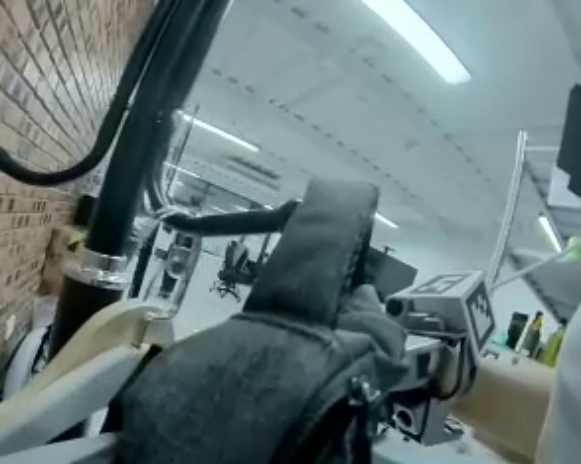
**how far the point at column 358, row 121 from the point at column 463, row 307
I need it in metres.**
3.634 metres.

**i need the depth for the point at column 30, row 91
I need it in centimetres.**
60.8 centimetres.

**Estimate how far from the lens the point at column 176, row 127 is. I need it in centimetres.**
20.0 centimetres.

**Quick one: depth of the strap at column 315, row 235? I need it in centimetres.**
11.5 centimetres.

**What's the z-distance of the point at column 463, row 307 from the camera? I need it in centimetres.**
24.8 centimetres.

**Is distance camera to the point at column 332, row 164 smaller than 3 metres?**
Nope.

